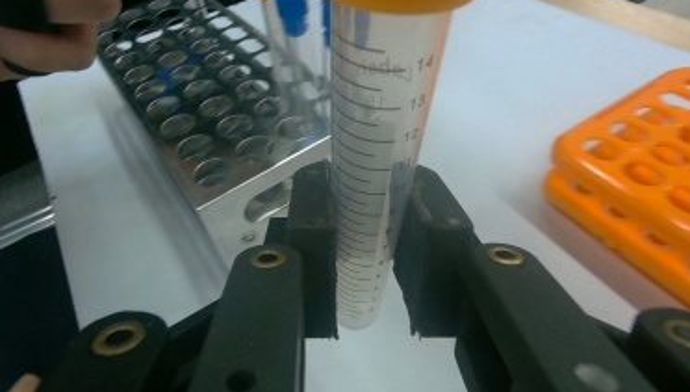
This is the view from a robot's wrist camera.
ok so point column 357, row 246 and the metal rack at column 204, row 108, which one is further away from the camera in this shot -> The metal rack at column 204, row 108.
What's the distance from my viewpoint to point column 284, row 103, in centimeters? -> Around 22.1cm.
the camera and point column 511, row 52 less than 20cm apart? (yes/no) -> No.
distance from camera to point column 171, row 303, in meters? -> Around 0.229m.
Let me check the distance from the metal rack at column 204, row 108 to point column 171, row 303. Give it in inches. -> Around 4.5in.
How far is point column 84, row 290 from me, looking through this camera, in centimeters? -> Around 23.8cm.
